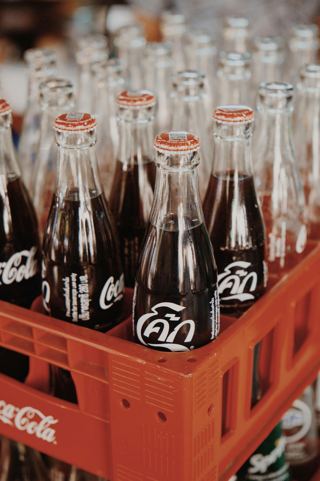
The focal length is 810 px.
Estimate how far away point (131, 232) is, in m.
0.69
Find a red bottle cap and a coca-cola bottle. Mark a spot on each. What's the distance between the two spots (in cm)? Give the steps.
Red bottle cap: at (176, 142), depth ≈ 54.6 cm
Coca-cola bottle: at (175, 256), depth ≈ 58.1 cm
Offset in the image plane ≈ 7.8 cm
Depth offset = 58.1 - 54.6 = 3.5 cm
Distance = sqrt(offset in the image plane^2 + depth offset^2) = sqrt(7.8^2 + 3.5^2) = 8.5 cm
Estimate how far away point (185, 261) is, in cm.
58.0
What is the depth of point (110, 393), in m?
0.57
